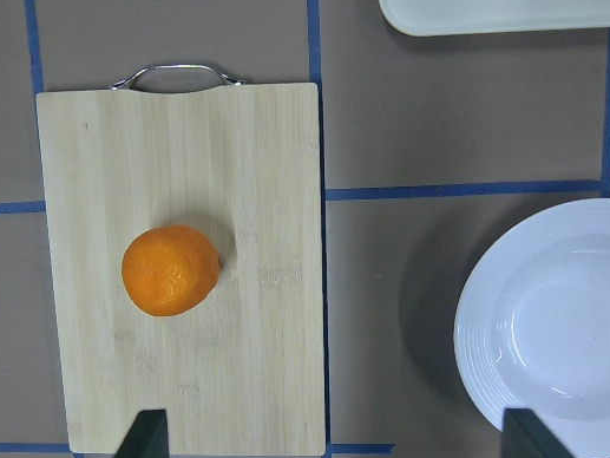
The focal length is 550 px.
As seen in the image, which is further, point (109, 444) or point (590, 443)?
point (109, 444)

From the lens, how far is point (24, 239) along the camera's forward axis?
0.495 metres

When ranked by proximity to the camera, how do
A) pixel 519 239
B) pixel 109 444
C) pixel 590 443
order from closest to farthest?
pixel 519 239
pixel 590 443
pixel 109 444

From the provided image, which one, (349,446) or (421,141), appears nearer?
(421,141)

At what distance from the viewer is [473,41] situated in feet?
1.480

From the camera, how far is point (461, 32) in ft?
1.453

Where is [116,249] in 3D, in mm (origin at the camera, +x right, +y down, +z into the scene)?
(-170, 19, 487)

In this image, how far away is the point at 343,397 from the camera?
50.7 centimetres

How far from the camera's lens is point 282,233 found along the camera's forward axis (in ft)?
1.574

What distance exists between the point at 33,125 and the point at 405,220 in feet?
1.107

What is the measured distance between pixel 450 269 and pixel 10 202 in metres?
0.400

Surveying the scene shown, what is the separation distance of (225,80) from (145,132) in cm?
8.3

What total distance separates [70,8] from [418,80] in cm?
30.1

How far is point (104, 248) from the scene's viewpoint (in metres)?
0.487

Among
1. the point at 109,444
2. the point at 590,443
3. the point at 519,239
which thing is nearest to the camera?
the point at 519,239

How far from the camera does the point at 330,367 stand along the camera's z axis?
503 millimetres

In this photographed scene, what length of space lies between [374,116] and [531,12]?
0.147m

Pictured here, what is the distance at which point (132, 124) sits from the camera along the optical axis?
18.46 inches

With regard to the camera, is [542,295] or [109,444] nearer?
[542,295]

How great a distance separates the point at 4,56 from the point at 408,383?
0.462m

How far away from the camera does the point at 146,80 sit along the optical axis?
1.528 ft

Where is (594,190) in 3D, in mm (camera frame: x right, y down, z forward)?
(244, -32, 469)

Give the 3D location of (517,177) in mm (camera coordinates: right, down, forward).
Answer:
(180, -44, 470)
